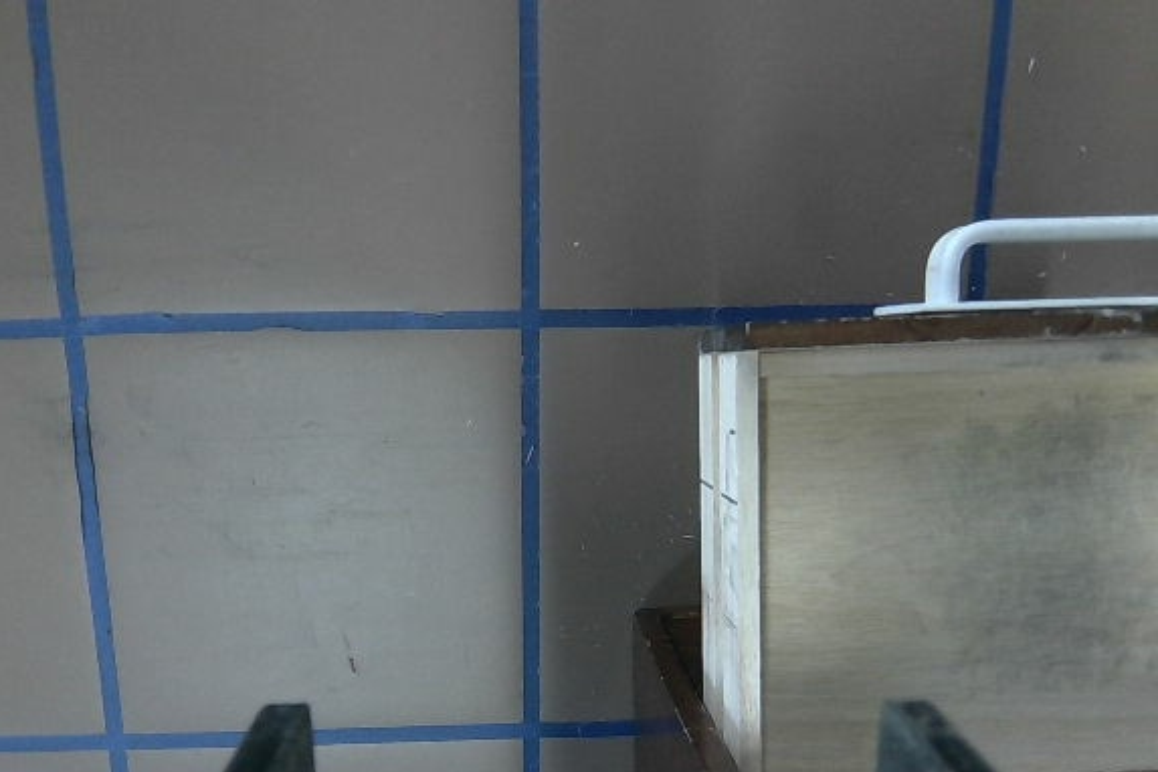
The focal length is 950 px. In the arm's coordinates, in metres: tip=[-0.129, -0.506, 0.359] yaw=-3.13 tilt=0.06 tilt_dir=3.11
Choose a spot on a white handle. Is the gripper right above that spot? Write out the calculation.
White handle: at (944, 263)
Spot straight below the gripper: (525, 417)
Gap right in the image ≈ 0.152 m
Gap up in the image ≈ 0.076 m
Image right, in the arm's axes = (cos(yaw), sin(yaw)) = (cos(-3.13), sin(-3.13)) = (-1.000, -0.012)
Image up, in the arm's axes = (-sin(yaw), cos(yaw)) = (0.012, -1.000)
Move = gap right × image right + gap up × image up = 0.152 × (-1.000, -0.012) + 0.076 × (0.012, -1.000) = (-0.151, -0.078) m
Goal = tip + move = (-0.129, -0.506) + (-0.151, -0.078) = (-0.280, -0.584) m
Distance to move = √((-0.151)² + (-0.078)²) = 0.170 m
Lined up (within 0.02 m)? 0.170 ≥ 0.02, so no
